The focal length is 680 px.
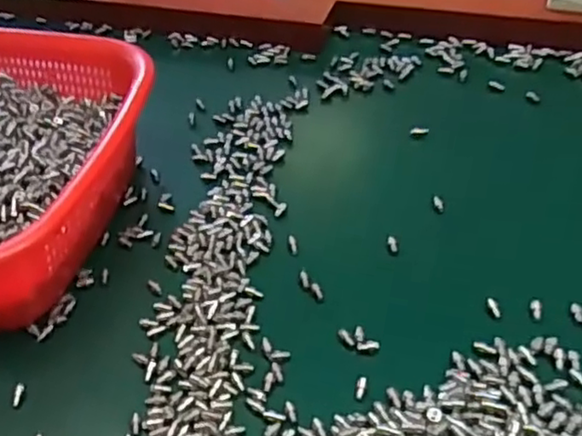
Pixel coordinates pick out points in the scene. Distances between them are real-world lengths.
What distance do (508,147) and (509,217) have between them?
6.3cm

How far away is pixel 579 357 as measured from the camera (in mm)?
331

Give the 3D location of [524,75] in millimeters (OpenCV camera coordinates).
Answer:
(157, -98, 510)

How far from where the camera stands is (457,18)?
0.549 meters

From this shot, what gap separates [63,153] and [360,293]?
0.182 metres

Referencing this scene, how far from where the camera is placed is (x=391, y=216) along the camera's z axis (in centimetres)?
40.5

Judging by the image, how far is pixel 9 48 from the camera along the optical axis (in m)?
0.467

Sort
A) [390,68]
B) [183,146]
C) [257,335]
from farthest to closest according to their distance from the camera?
1. [390,68]
2. [183,146]
3. [257,335]

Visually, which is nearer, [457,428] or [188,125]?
[457,428]

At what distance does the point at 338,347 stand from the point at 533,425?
8.7 centimetres

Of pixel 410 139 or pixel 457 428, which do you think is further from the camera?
pixel 410 139

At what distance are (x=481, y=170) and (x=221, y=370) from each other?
20.8 centimetres

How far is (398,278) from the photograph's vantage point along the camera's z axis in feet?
1.208

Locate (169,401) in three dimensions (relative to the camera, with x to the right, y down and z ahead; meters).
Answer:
(-0.056, 0.084, 0.303)

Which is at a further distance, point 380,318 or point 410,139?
point 410,139

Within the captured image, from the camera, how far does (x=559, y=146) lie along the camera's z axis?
446 millimetres

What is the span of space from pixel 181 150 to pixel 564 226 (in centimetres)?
23.0

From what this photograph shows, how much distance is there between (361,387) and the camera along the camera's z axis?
31.5 cm

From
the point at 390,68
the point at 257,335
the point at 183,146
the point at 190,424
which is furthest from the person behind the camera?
the point at 390,68

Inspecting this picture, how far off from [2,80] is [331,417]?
0.309 metres

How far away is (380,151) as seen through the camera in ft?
1.478

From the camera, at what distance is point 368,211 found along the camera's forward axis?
1.340ft

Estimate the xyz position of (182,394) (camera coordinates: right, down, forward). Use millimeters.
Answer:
(-51, 82, 307)
